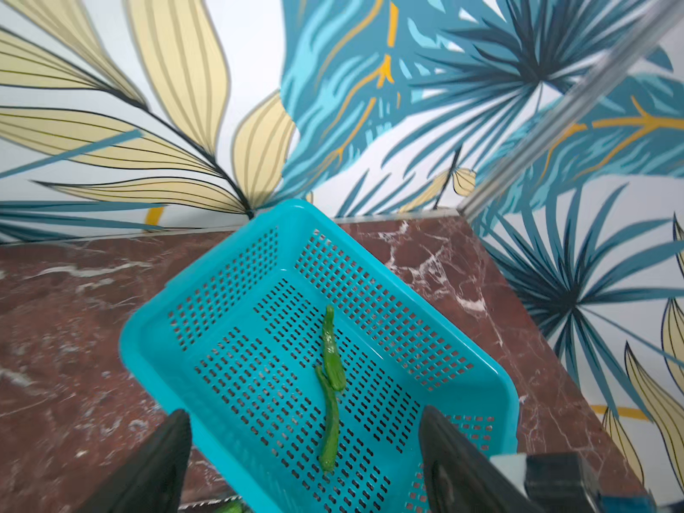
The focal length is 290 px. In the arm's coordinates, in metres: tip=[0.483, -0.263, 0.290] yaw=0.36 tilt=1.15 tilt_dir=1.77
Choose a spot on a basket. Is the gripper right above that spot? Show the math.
Basket: at (222, 284)
Where the gripper would land: (230, 457)
Error right in the image: about -0.028 m
Error up in the image: about 0.157 m
Image right, in the arm's axes = (cos(yaw), sin(yaw)) = (cos(0.36), sin(0.36)) = (0.936, 0.352)
Image up, in the arm's axes = (-sin(yaw), cos(yaw)) = (-0.352, 0.936)
Move = error right * image right + error up * image up = -0.028 * (0.936, 0.352) + 0.157 * (-0.352, 0.936) = (-0.081, 0.137) m
New position = tip + move = (0.483, -0.263) + (-0.081, 0.137) = (0.402, -0.126) m
Distance to move = sqrt((-0.081)^2 + 0.137^2) = 0.159 m
Lined up (within 0.02 m)? 0.159 >= 0.02, so no
